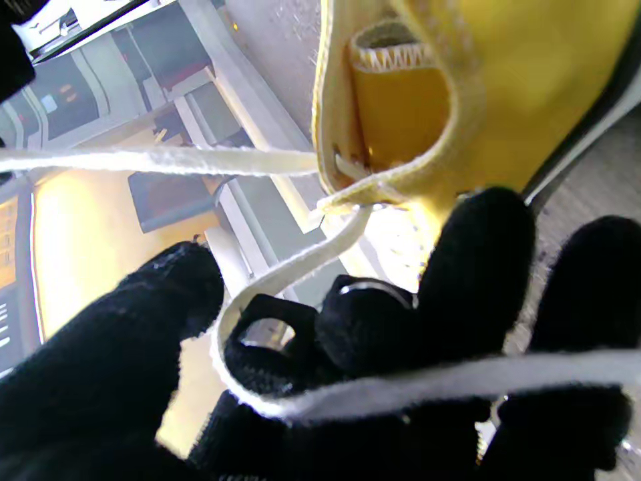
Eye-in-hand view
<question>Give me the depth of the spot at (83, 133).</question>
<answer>0.711 meters</answer>
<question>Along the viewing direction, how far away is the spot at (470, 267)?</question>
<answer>0.071 meters</answer>
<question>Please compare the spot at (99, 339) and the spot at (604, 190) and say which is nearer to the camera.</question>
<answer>the spot at (99, 339)</answer>
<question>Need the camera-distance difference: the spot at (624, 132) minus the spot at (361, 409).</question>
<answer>0.031 meters</answer>
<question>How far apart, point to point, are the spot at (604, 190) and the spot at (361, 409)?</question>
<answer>0.101 meters</answer>
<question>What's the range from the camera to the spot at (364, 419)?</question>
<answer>0.066 meters</answer>
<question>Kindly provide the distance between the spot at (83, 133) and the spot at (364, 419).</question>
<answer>0.829 meters</answer>
